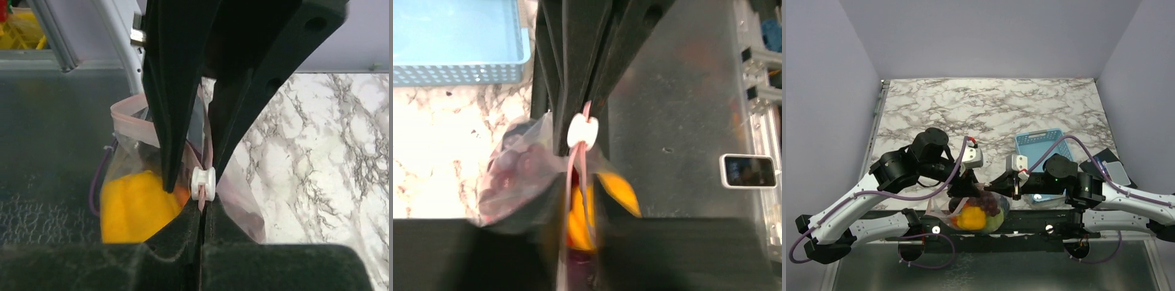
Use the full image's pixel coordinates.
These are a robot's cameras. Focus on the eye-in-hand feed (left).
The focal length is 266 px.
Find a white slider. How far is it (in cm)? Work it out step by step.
Position in the image: (203, 182)
Opposite edges: (191, 184), (215, 184)
Span in pixels = 215 - 191 = 24 px
Real span: about 1.1 cm
Distance = focal length * real span / span in pixels = 266 * 1.1 / 24 = 12.2 cm
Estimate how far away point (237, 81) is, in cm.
12.3
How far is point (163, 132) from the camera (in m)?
0.143
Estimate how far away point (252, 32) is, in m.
0.109
